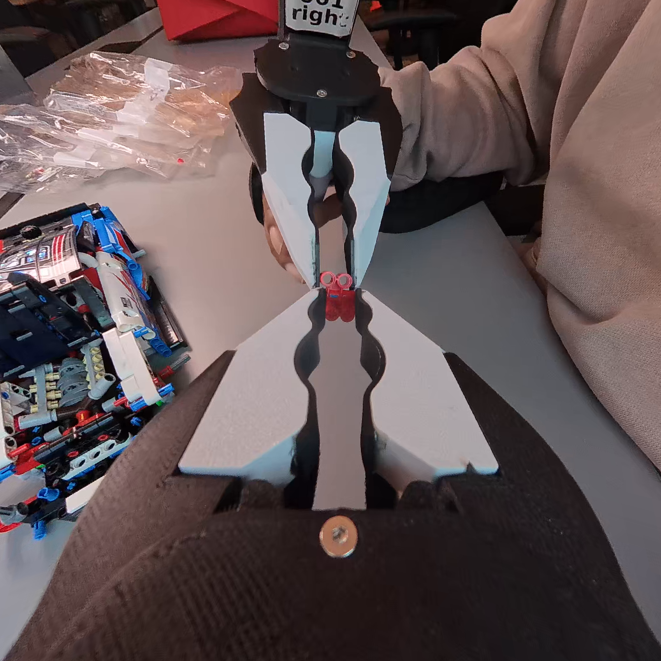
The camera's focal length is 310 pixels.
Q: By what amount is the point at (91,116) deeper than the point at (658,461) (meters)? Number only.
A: 0.284
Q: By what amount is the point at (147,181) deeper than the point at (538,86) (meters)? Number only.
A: 0.192
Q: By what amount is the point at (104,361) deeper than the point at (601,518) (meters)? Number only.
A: 0.067
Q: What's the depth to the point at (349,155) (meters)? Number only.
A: 0.167
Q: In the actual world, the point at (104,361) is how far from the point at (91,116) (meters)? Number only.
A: 0.431
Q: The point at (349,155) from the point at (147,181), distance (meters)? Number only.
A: 0.383
